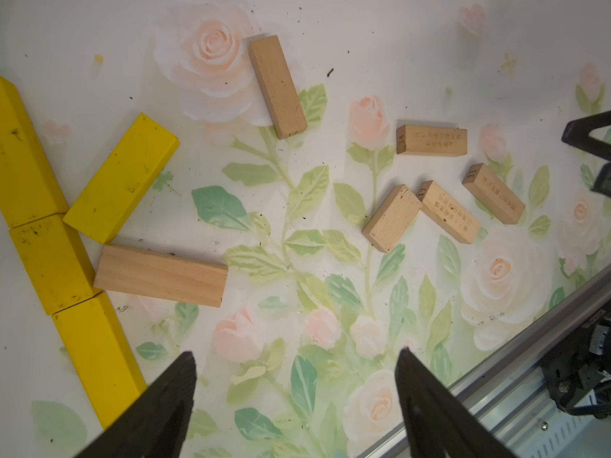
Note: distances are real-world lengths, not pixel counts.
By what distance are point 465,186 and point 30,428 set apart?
428 mm

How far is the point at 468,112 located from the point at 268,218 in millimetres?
250

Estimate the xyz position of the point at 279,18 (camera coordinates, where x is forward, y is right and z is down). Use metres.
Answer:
(0.224, -0.023, -0.177)

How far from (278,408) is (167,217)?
0.605 ft

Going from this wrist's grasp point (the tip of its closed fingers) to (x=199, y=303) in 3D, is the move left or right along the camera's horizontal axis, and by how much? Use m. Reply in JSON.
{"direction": "left", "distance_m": 0.080}

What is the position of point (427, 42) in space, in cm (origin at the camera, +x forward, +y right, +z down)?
(27.0, 12.9, -18.5)

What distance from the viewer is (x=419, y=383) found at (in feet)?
0.262

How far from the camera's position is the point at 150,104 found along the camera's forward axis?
19.7cm

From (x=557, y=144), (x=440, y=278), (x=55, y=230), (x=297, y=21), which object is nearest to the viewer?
(x=55, y=230)

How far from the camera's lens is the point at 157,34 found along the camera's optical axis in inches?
7.75

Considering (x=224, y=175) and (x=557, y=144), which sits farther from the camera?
(x=557, y=144)

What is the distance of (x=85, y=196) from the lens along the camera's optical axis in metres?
0.175

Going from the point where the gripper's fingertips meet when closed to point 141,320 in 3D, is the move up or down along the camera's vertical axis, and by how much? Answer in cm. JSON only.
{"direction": "down", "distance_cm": 1.9}

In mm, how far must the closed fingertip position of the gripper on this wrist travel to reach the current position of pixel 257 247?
138

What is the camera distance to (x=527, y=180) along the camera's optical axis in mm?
316

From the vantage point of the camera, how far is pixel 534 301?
1.065 feet

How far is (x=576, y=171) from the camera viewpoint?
13.42 inches

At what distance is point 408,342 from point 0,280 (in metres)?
0.343

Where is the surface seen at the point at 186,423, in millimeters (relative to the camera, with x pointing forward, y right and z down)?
(88, -41, 62)

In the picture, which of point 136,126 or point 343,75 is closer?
point 136,126

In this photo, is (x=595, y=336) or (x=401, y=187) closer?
(x=401, y=187)

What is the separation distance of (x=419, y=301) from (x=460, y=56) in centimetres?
25.5

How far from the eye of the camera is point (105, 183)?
0.584ft

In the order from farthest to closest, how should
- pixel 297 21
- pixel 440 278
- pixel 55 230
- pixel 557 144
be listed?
pixel 557 144
pixel 440 278
pixel 297 21
pixel 55 230

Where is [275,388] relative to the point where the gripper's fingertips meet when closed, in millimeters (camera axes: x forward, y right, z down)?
(137, -25, 86)

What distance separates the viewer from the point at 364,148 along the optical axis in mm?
253

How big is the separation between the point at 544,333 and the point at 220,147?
1.411ft
